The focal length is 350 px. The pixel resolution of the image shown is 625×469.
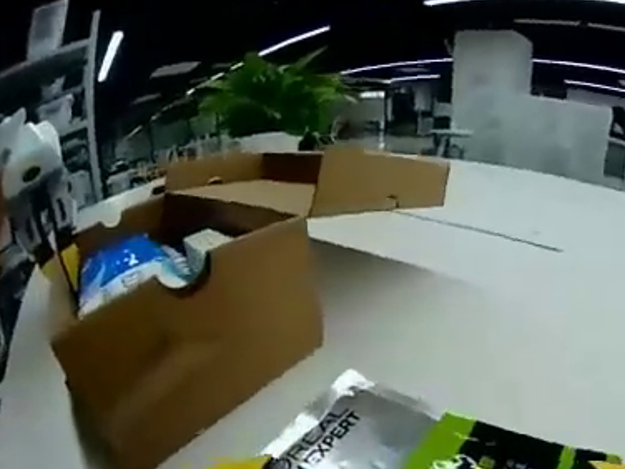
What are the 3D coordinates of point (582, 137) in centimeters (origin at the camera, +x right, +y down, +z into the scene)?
(73.0, -33.0, 76.1)

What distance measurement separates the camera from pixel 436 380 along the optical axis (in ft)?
0.59

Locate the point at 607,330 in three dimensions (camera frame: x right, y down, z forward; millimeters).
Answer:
(215, 63, 183)

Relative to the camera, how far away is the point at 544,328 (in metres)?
0.20

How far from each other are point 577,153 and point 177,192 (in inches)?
38.74

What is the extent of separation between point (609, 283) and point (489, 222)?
0.657 ft

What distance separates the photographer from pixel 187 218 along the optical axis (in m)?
0.36

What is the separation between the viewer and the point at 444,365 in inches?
7.48

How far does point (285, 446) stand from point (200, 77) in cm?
590.4

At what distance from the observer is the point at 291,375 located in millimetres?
207

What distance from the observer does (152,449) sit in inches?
5.85

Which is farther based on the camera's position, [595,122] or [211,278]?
[595,122]

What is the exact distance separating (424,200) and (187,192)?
26.0cm

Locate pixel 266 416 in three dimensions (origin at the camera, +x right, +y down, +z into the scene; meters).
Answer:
(-0.031, 0.098, 0.177)

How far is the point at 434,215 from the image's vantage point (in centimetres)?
47.5

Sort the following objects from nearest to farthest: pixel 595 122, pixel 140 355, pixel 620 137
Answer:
1. pixel 140 355
2. pixel 595 122
3. pixel 620 137

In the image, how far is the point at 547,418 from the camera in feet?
0.43

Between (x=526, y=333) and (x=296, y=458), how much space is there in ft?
0.57

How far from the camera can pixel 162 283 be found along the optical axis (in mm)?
151

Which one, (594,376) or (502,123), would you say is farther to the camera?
(502,123)

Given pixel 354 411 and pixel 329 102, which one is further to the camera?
pixel 329 102

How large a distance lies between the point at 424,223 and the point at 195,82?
5.68 meters

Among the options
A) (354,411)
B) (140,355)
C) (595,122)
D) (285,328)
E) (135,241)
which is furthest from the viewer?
(595,122)
